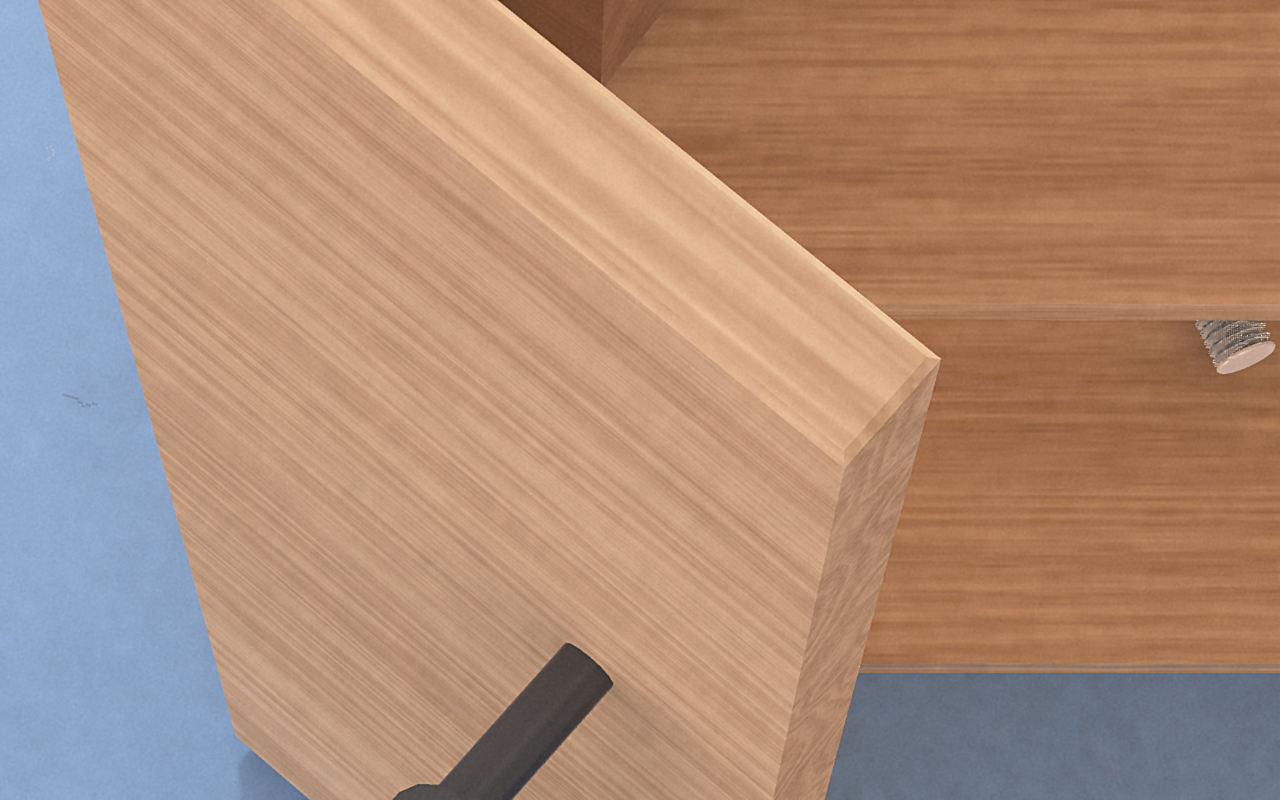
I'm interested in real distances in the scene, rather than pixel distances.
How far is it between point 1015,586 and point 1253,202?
0.665ft

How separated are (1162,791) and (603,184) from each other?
426 mm

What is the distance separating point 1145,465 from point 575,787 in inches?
9.18

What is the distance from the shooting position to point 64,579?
850 mm

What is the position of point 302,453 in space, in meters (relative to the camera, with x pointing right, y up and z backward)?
(-0.043, -0.007, -0.600)

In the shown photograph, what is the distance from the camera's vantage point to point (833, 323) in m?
0.433

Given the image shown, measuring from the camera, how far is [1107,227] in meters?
0.652

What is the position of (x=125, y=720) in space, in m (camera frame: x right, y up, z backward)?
(-0.093, -0.058, -0.842)

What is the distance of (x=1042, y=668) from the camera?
0.845 meters

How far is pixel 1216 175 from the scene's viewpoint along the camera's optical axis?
0.654m

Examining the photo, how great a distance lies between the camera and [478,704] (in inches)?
25.57

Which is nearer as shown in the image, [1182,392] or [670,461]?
[670,461]

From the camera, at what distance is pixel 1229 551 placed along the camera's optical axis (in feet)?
2.783

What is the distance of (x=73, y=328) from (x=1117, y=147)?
271 mm

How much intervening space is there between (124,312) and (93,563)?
247mm

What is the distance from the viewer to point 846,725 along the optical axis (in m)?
0.845

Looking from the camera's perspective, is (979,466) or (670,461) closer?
(670,461)

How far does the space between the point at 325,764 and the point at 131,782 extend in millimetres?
62

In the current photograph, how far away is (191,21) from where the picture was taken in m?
0.470

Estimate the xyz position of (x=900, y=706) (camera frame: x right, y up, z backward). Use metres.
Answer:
(0.047, -0.055, -0.846)
